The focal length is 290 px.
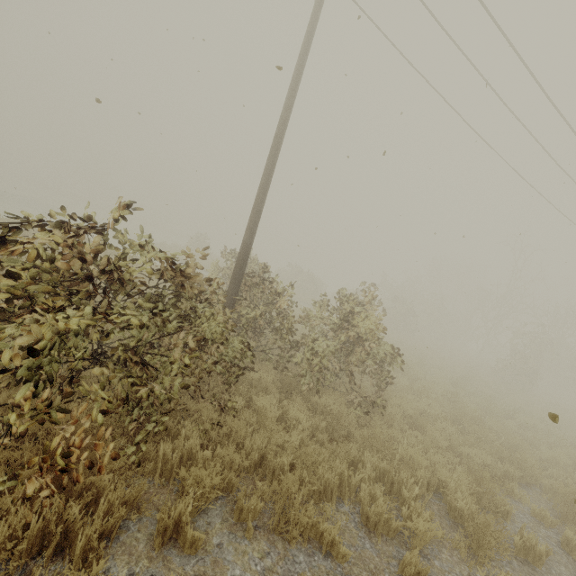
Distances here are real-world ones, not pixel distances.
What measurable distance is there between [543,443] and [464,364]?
12.3 m

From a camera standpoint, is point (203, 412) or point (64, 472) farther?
point (203, 412)

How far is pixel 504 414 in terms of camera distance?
1188 centimetres

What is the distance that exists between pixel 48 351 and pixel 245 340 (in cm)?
305

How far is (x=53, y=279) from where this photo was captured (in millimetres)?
2754

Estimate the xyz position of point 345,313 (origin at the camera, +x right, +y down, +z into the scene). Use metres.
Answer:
(1.47, 0.66, 7.40)

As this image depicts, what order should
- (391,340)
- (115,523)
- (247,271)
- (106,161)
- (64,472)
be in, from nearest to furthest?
(64,472) → (115,523) → (247,271) → (391,340) → (106,161)

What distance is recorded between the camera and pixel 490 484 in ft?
16.8

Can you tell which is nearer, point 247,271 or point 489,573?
point 489,573

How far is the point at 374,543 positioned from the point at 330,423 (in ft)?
8.12

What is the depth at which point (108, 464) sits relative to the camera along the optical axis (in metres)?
3.02

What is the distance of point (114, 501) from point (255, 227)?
553cm

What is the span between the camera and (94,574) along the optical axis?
2082mm

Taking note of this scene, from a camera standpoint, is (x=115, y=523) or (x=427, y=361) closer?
(x=115, y=523)

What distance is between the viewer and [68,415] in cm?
320

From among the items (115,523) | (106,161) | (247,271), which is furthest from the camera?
(106,161)

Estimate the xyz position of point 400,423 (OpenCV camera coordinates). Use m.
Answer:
(2.77, 3.32, 7.05)

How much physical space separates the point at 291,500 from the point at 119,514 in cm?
173

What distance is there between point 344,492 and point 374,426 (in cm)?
246

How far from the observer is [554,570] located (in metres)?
4.32

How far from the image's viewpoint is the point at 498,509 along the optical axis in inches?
195
